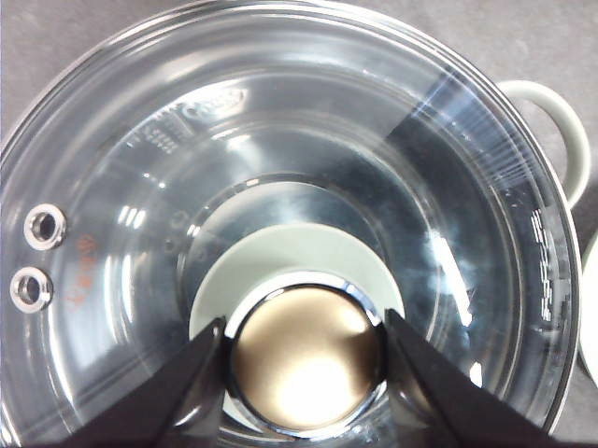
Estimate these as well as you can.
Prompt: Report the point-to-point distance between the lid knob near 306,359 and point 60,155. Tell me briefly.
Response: The vector from the lid knob near 306,359 to point 60,155 has a length of 128 mm.

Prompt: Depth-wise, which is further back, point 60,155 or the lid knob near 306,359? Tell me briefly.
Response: Of point 60,155 and the lid knob near 306,359, the camera is farther from point 60,155.

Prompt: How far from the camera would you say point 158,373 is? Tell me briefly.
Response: The z-distance from the camera to point 158,373 is 86 mm.

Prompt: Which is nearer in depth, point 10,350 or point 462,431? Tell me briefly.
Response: Looking at point 10,350 and point 462,431, what sits nearer the lens is point 462,431.

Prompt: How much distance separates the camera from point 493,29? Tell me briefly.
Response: The camera sees point 493,29 at a depth of 319 mm.

